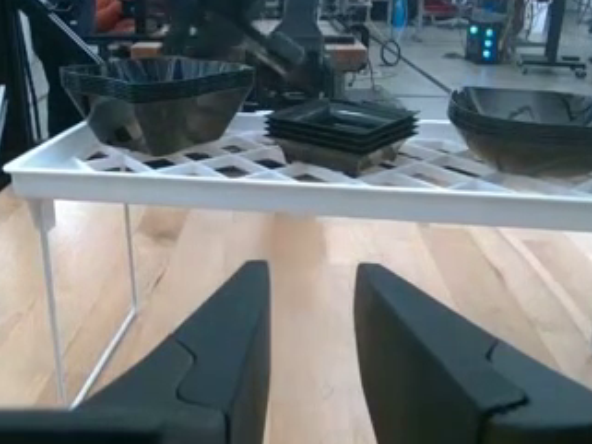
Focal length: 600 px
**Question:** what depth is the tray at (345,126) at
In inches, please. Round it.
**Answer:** 13 inches.

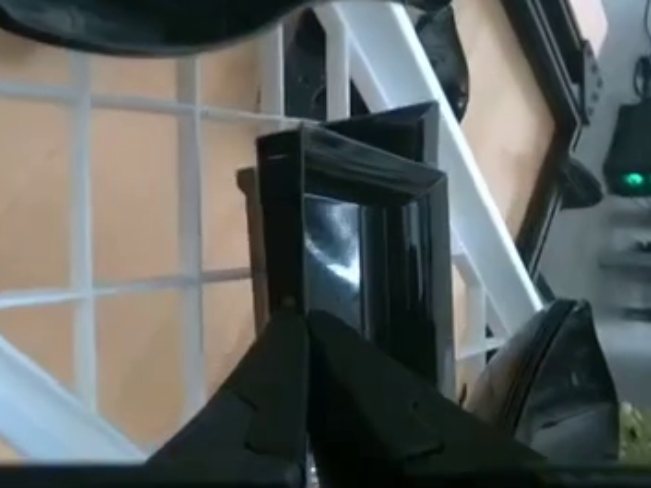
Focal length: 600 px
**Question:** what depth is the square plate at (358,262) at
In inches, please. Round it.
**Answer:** 5 inches.

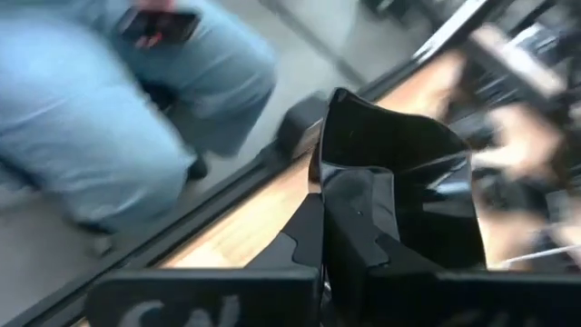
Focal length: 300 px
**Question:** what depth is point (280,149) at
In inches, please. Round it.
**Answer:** 11 inches.

